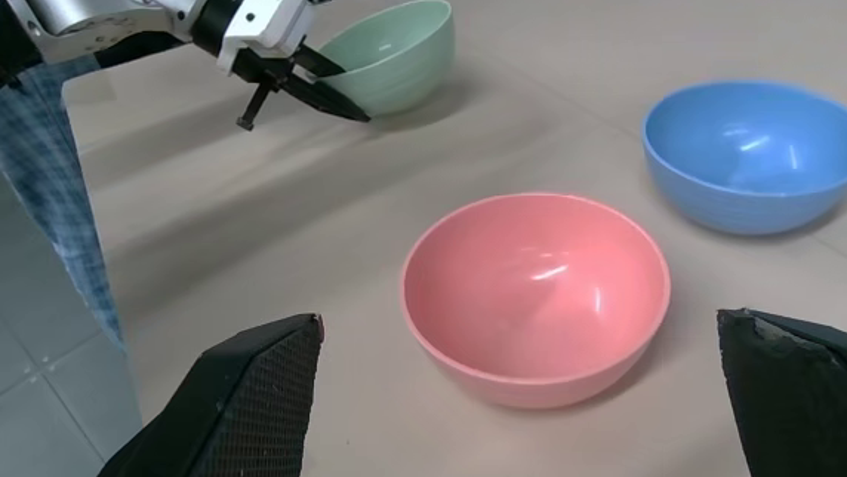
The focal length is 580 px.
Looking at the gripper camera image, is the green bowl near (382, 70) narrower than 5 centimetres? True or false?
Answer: false
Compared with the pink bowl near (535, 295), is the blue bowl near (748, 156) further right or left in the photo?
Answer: right
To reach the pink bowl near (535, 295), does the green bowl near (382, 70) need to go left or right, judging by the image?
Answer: right
